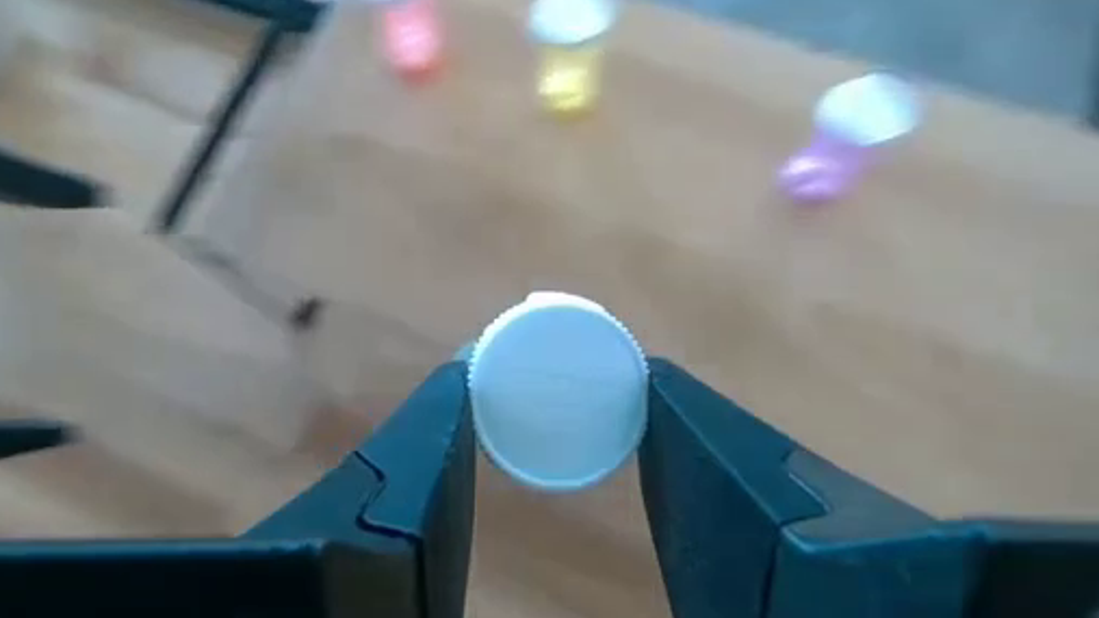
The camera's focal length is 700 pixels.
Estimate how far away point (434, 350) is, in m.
0.301
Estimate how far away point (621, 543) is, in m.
0.410
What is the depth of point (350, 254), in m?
0.316
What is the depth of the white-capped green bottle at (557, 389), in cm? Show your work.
Physical span ~ 2.7 cm
Edges: (557, 293), (557, 488)
Span in the image = 488 - 293 = 195 px
Distance = focal length * physical span / span in the image = 700 * 2.7 / 195 = 9.7 cm
